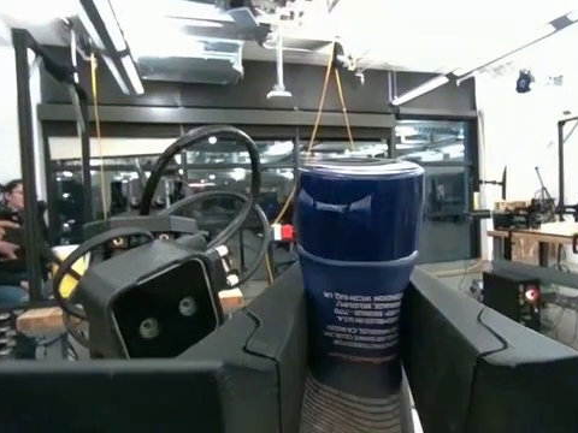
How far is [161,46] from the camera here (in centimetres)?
358.3

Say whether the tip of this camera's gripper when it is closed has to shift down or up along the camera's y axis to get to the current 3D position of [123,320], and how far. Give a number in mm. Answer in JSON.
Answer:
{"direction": "down", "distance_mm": 25}

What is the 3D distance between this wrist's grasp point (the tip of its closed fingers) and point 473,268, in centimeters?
555.3

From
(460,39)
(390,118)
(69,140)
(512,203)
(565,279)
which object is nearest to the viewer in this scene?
(565,279)

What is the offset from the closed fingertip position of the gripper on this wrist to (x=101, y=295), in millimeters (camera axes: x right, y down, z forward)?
(-95, 15, 58)

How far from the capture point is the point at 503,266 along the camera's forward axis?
3449 mm

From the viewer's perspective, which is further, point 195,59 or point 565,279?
point 195,59

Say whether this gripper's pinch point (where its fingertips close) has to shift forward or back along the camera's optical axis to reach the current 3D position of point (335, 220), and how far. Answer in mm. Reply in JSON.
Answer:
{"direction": "back", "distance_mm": 24}

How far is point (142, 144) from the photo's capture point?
4439 millimetres

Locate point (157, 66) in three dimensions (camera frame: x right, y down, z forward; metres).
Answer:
(-1.318, -1.512, 4.040)

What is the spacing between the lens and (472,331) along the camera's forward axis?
0.07m

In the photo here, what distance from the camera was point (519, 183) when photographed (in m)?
4.80

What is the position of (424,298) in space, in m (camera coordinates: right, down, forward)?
(0.029, 0.018, 0.082)

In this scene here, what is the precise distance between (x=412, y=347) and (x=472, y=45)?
16.603 ft

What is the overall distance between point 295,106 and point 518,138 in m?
2.92

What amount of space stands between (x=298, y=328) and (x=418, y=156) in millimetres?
5453

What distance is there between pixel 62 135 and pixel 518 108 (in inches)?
207.75

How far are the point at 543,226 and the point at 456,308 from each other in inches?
154.96

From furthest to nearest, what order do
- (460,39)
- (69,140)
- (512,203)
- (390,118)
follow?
(390,118) → (460,39) → (69,140) → (512,203)

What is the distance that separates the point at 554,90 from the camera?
463.5 cm

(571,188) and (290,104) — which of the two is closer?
(571,188)

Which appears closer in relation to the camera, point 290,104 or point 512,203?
point 512,203

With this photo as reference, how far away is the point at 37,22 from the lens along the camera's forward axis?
3428mm

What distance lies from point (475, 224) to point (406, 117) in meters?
1.82

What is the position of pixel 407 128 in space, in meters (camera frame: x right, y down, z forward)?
(1.594, -1.185, 5.126)

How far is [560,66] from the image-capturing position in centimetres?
453.3

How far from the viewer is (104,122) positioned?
4339 mm
